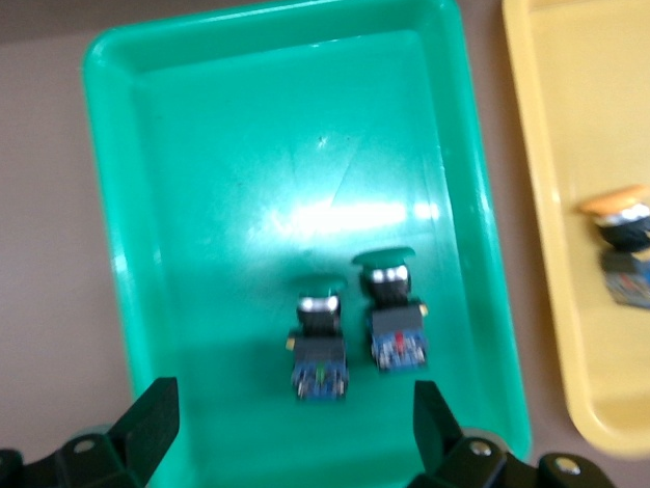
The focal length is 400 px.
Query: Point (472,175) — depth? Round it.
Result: I'd say 27 cm.
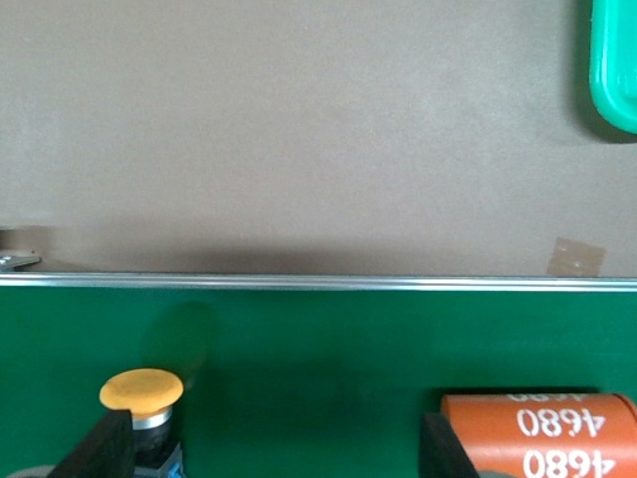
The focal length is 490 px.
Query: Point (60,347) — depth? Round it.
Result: I'd say 26 cm.
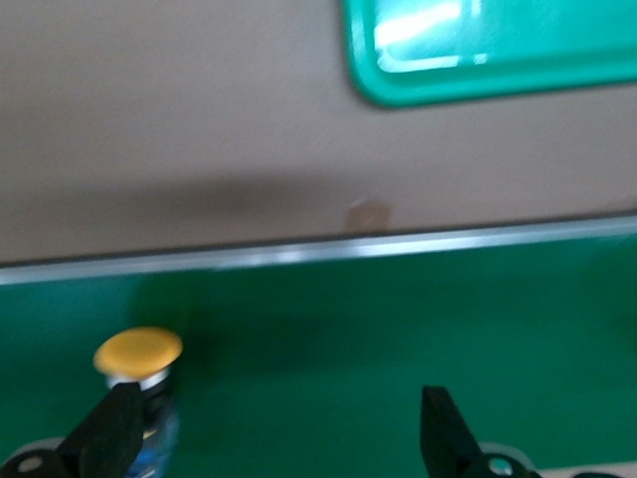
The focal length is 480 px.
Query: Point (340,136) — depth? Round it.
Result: I'd say 31 cm.
